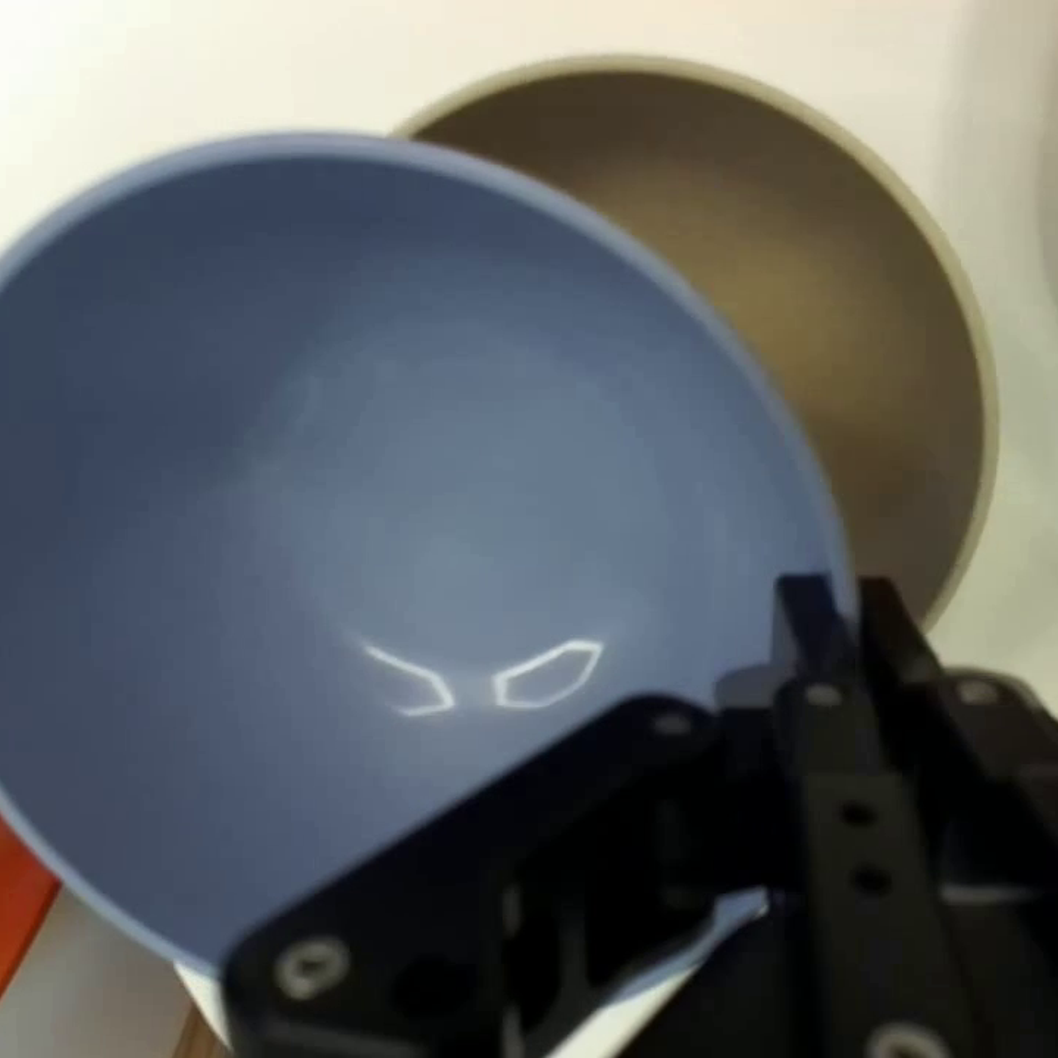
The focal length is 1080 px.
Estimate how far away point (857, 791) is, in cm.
10.1
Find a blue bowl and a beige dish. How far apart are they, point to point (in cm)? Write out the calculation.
Blue bowl: pixel (366, 487), depth ≈ 23.0 cm
Beige dish: pixel (725, 174), depth ≈ 23.5 cm
Offset in the image plane ≈ 10.3 cm
Depth offset = 23.5 - 23.0 = 0.5 cm
Distance = √(offset in the image plane² + depth offset²) = √(10.3² + 0.5²) = 10.3 cm
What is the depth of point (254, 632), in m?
0.224
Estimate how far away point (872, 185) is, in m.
0.213
